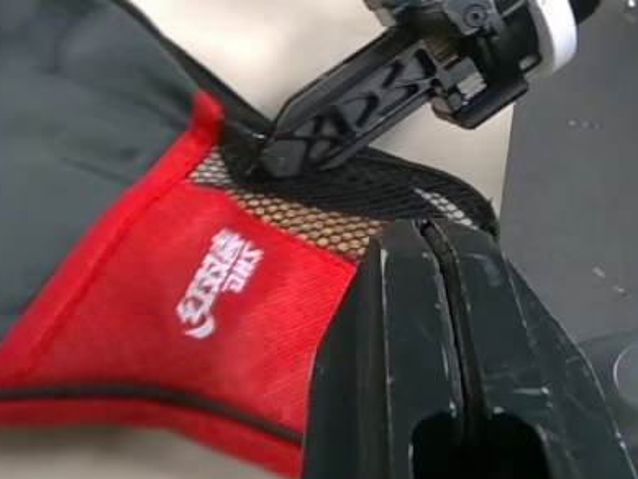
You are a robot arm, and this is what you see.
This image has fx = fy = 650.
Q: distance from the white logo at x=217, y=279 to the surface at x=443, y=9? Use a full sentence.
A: As the crow flies, the white logo at x=217, y=279 to the surface at x=443, y=9 is 10.8 centimeters.
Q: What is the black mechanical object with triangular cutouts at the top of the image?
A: Another robotic gripper
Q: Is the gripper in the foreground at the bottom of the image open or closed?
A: Closed, or nearly so
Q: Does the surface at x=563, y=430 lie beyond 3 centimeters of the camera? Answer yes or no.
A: Yes
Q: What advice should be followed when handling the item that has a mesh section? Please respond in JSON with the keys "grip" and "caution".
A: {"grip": "Pinch a fold of the fabric gently but securely.", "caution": "Avoid snagging or tearing the mesh with the gripper tips."}
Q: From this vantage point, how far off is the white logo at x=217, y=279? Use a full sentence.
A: Measured from the camera, the white logo at x=217, y=279 is 20.7 centimeters away.
